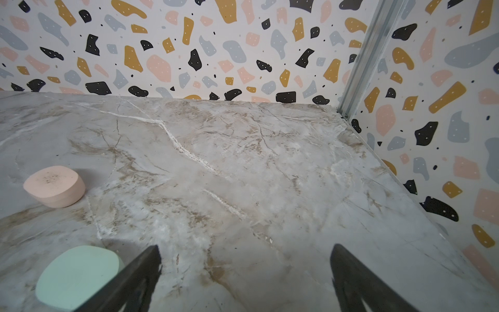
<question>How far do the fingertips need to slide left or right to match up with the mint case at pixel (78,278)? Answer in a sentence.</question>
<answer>In the left-right direction, the mint case at pixel (78,278) is displaced from the claw by 138 millimetres to the left.</answer>
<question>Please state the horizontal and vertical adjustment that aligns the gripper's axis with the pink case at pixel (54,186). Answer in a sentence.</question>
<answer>The alignment correction needed for the pink case at pixel (54,186) in the gripper's frame is 216 millimetres to the left and 32 millimetres down.</answer>
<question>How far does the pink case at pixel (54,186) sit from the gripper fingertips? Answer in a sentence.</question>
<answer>From the end effector fingertips to the pink case at pixel (54,186) it is 241 millimetres.</answer>
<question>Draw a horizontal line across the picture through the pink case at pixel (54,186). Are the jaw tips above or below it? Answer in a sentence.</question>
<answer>In the picture, the jaw tips are below the pink case at pixel (54,186).</answer>
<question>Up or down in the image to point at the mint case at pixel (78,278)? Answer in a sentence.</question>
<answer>Pointing the TCP at the mint case at pixel (78,278) means moving it in the image down.</answer>
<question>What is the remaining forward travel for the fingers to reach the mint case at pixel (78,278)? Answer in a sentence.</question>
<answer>Depth-wise, along the approach, the mint case at pixel (78,278) lies in front of the fingers by 26 millimetres.</answer>
